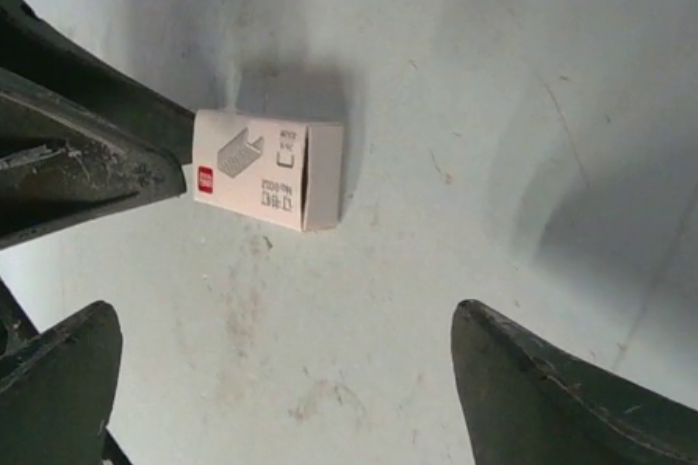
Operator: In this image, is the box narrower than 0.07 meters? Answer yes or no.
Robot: yes
